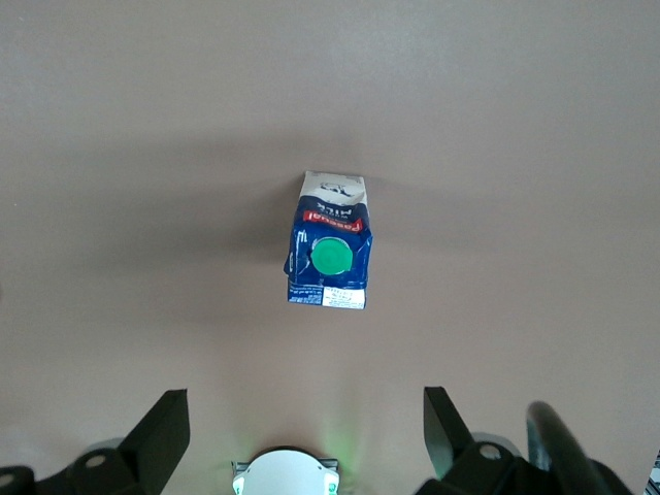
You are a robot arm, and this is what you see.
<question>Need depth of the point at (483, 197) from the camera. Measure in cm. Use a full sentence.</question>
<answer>Looking through the camera, the point at (483, 197) is about 53.4 centimetres away.</answer>
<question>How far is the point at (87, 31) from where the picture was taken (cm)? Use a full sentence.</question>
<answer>From where the picture was taken, the point at (87, 31) is about 44.9 centimetres away.</answer>
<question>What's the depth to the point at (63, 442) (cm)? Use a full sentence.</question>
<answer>From where the picture was taken, the point at (63, 442) is about 67.7 centimetres away.</answer>
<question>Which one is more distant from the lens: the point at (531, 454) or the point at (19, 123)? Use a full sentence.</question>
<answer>Between the point at (531, 454) and the point at (19, 123), the object deeper in the scene is the point at (19, 123).</answer>
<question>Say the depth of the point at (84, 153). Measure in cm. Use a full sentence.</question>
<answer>The point at (84, 153) has a depth from the camera of 49.9 centimetres.</answer>
